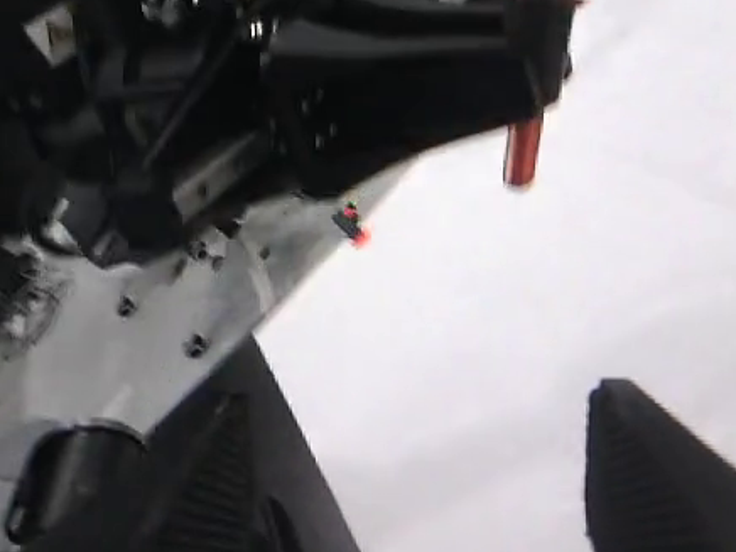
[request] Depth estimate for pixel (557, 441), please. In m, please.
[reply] 0.447 m
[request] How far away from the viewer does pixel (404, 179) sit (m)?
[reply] 0.708 m
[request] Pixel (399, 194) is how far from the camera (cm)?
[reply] 70.0 cm
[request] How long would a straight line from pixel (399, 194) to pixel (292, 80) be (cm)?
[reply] 49.0 cm
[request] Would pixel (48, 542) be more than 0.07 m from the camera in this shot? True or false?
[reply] true
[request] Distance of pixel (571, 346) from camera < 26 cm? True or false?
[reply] false
